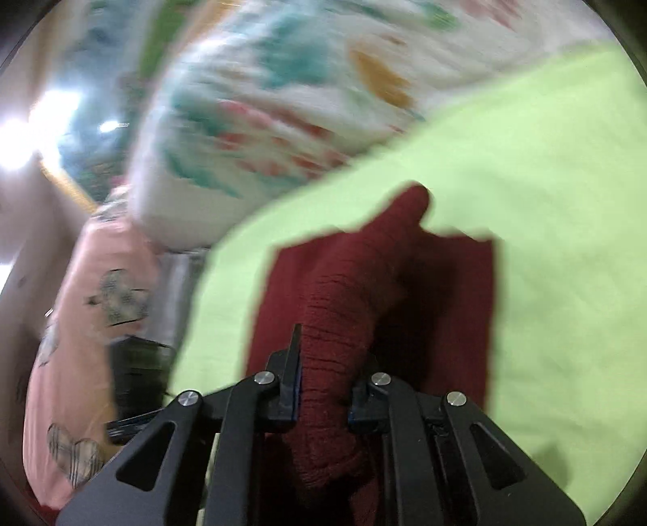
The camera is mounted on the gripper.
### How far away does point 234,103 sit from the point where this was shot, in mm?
340 mm, roughly.

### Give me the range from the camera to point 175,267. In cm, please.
70.7 cm, roughly.

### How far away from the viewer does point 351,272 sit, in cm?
That's 10.4 cm.

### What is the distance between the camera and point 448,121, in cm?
25.4 cm from the camera.

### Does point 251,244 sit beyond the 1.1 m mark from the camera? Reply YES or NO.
NO

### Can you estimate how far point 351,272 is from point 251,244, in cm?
Close to 42.6 cm.

